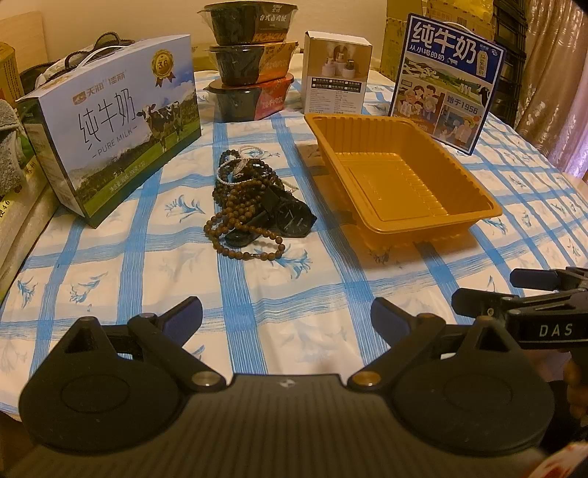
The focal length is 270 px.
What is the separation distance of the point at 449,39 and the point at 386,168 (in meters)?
0.338

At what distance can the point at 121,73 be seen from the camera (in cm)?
25.8

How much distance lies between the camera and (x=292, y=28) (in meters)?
1.010

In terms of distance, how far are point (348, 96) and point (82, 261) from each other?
0.566 m

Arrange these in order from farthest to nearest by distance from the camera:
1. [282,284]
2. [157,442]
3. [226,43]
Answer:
[226,43], [282,284], [157,442]

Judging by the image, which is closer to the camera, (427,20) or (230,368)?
(230,368)

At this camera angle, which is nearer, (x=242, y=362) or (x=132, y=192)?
(x=242, y=362)

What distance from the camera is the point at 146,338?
74 millimetres

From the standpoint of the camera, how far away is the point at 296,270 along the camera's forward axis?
0.274 m

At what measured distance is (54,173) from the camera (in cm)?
25.7

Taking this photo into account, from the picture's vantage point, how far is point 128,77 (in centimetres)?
27.2

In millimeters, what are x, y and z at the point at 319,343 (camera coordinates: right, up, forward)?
(29, -95, 220)

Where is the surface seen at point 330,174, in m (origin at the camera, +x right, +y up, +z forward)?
(0.065, 0.086, 0.390)

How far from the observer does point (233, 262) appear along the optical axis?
27.9 cm

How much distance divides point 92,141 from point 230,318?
0.268 m

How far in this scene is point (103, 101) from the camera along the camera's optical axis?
251 mm

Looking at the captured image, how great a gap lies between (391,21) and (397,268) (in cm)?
104.7

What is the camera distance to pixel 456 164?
0.336 m

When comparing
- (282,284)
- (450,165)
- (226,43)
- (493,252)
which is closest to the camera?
(282,284)

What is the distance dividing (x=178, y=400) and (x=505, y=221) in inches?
19.71

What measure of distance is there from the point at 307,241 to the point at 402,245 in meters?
0.115

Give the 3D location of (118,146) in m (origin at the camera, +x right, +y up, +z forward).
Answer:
(-0.224, 0.116, 0.304)
